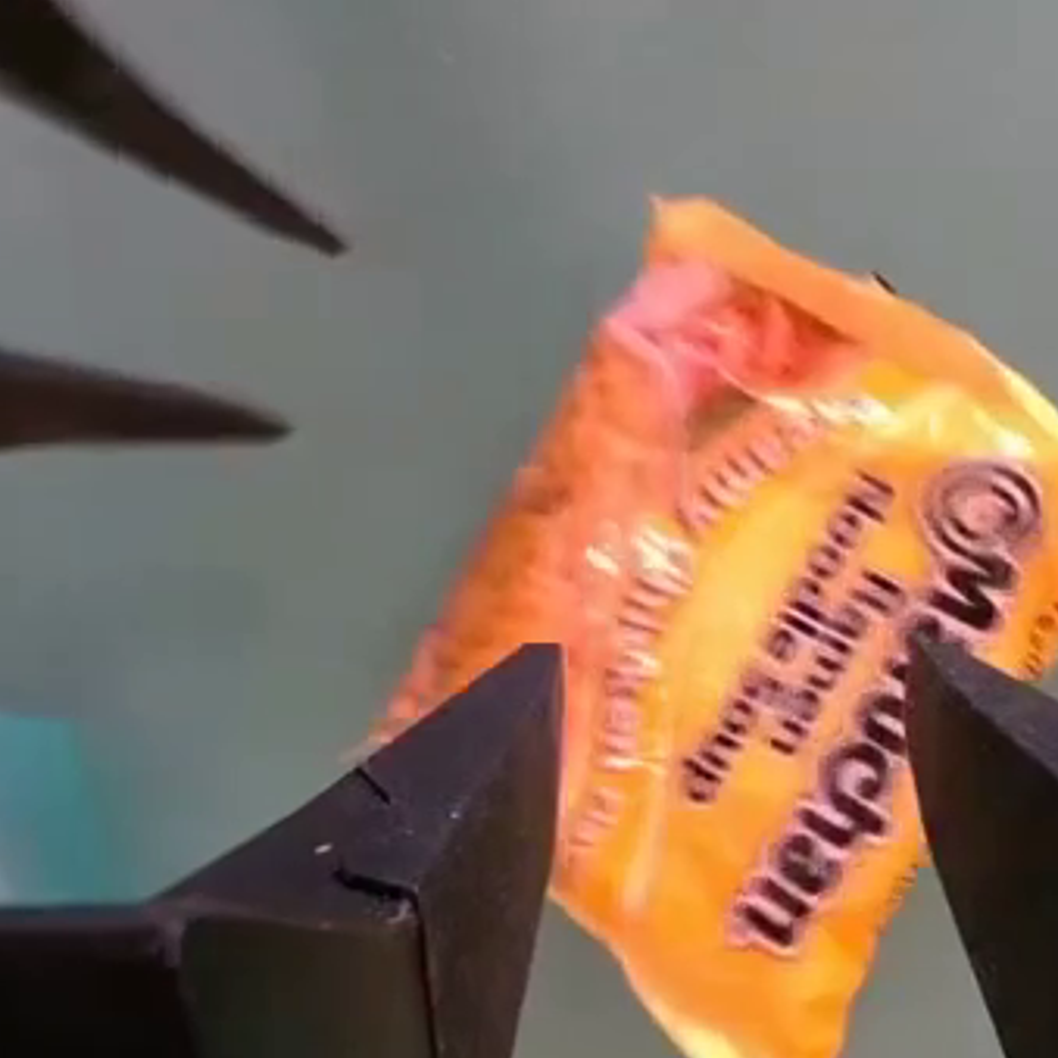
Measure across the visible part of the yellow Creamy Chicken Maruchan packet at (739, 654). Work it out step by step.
True span ~ 13.7 cm
Edges: (590, 932), (923, 314)
Span in pixels = sqrt((923 - 590)**2 + (932 - 314)**2) = 702 px
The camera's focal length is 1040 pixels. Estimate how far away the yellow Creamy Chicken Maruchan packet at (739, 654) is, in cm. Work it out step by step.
Depth = focal length * true span / span in pixels = 1040 * 13.7 / 702 = 20.3 cm
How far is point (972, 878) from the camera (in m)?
0.093
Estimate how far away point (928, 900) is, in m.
0.215
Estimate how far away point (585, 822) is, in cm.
20.1
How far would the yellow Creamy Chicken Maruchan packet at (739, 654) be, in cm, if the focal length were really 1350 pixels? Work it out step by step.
Depth = focal length * true span / span in pixels = 1350 * 13.7 / 702 = 26.3 cm
